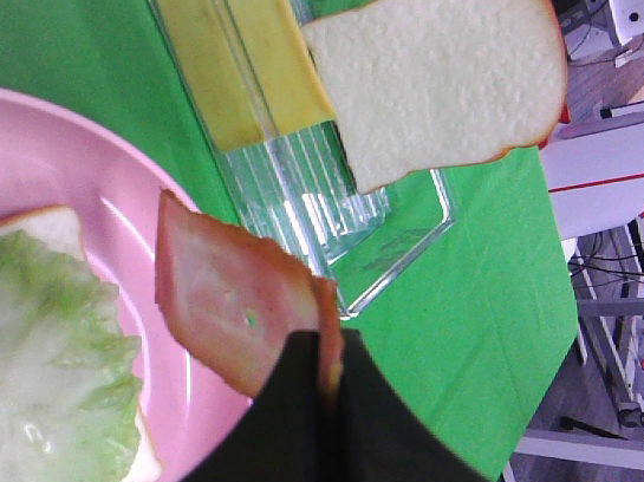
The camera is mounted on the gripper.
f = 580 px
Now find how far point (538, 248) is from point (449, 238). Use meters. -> 0.180 m.
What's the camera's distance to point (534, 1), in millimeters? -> 283 mm.
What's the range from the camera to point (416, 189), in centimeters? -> 40.7 cm.
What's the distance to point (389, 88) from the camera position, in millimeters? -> 331 mm.
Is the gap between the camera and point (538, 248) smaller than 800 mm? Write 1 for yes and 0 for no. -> 1
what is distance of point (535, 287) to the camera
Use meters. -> 0.579 m.
